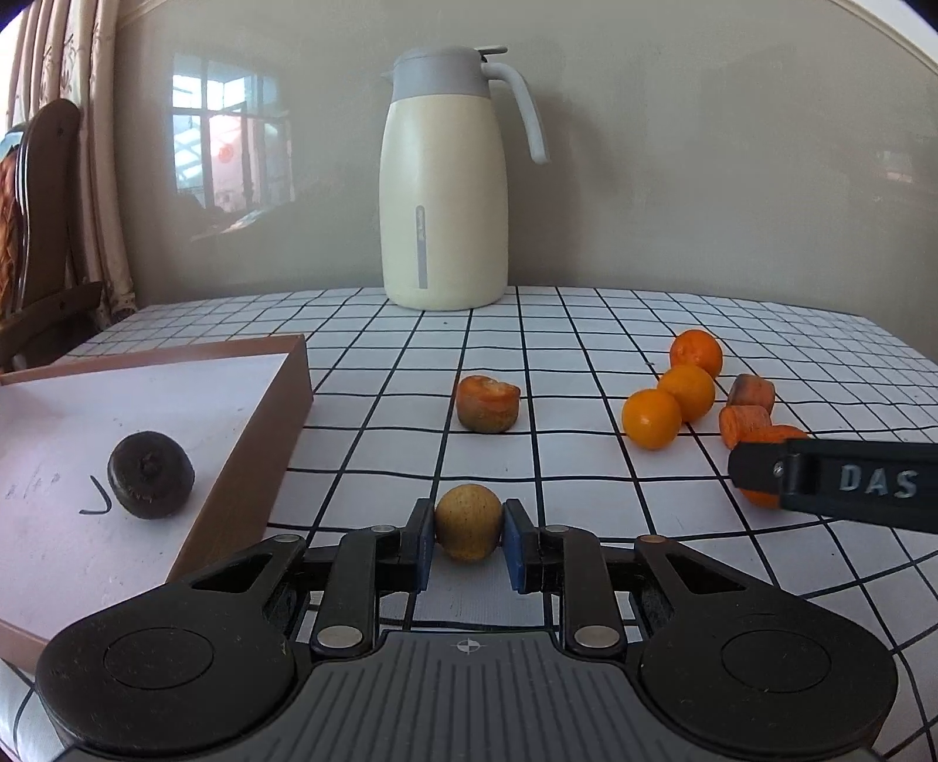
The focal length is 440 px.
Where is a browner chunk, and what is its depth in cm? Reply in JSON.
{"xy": [488, 405], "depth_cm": 22.9}
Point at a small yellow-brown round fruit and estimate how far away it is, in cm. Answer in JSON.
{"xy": [469, 531], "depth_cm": 13.7}
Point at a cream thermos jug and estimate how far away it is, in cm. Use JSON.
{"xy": [443, 194], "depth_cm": 37.0}
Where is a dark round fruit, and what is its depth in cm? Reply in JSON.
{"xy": [151, 475], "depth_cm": 15.8}
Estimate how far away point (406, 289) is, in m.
0.418
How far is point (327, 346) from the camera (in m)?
0.354
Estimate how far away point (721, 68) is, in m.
0.374
